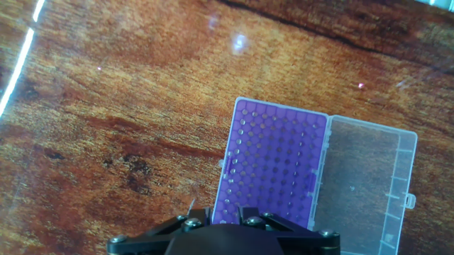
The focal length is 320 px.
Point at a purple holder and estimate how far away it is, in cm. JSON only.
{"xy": [272, 159], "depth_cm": 27.6}
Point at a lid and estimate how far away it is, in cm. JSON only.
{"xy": [364, 198], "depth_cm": 31.5}
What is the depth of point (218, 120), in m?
0.327
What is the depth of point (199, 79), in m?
0.330
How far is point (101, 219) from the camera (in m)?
0.324
